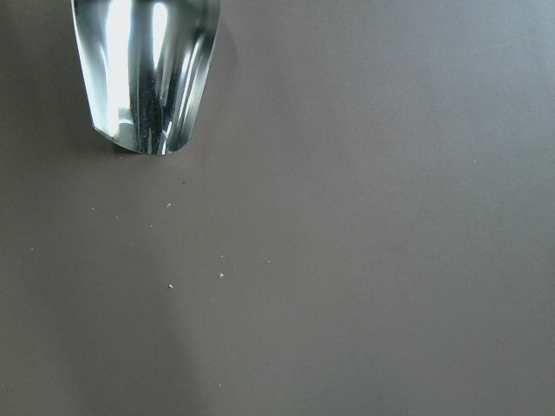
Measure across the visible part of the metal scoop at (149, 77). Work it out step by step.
Physical span ≈ 8.0 cm
Edge pixels: (84, 77), (205, 77)
Span in pixels = 205 - 84 = 121 px
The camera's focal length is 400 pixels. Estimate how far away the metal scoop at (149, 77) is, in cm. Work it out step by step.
Distance from the camera = focal length * physical span / span in pixels = 400 * 8.0 / 121 = 26.4 cm
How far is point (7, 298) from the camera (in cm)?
30.0
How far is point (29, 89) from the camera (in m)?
0.296
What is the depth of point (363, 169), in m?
0.316
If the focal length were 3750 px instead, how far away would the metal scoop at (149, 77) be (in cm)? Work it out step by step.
Distance from the camera = focal length * physical span / span in pixels = 3750 * 8.0 / 121 = 247.9 cm
